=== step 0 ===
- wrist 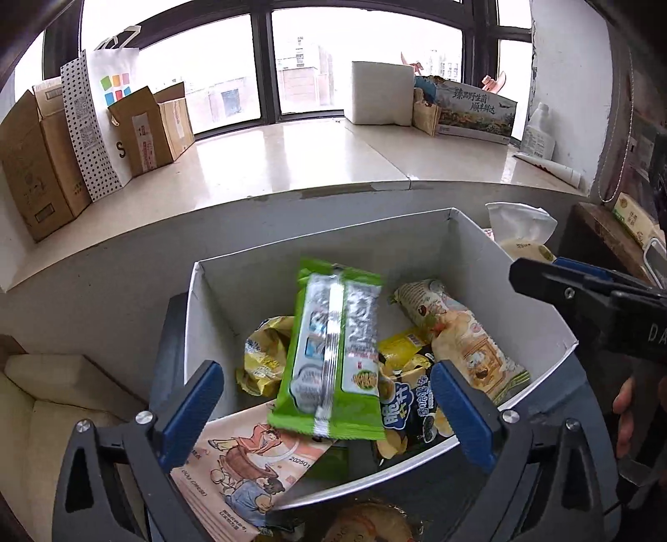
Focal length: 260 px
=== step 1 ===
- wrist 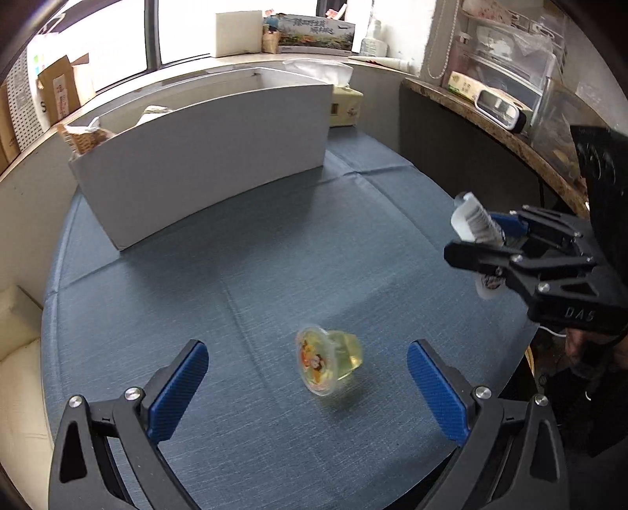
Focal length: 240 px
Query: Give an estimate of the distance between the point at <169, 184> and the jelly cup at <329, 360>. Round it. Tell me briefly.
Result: Close to 8 inches.
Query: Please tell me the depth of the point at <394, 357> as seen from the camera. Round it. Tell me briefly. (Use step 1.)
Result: Roughly 7 inches.
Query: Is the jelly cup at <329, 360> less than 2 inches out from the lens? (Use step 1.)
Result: No
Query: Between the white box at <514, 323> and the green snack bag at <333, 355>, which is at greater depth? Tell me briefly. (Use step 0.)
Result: the white box
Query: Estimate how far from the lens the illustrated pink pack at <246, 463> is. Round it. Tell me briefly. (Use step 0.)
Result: I'd estimate 4 inches.
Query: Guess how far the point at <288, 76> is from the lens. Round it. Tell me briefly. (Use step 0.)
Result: I'd estimate 23 inches.
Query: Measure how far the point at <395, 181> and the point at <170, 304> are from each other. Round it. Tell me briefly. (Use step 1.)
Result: 12 inches
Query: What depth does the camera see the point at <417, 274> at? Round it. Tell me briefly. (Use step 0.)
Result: About 12 inches from the camera.
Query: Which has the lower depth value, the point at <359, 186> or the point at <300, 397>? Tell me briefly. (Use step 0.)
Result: The point at <300, 397>, I think.
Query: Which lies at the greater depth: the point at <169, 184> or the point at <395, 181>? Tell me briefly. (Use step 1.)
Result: The farther one is the point at <395, 181>.
